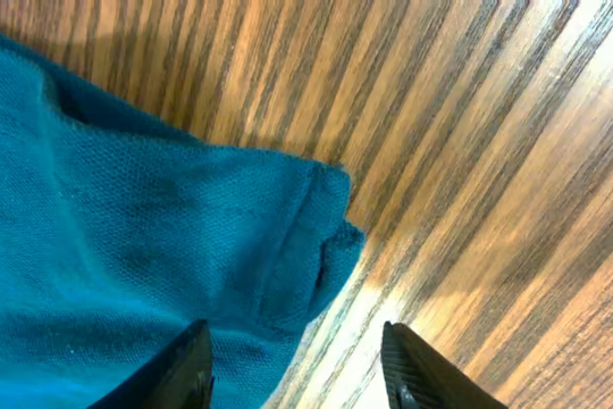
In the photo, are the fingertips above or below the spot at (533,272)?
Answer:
Below
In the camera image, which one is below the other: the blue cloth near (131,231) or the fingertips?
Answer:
The fingertips
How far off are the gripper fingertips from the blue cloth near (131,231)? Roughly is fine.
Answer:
About 5 cm
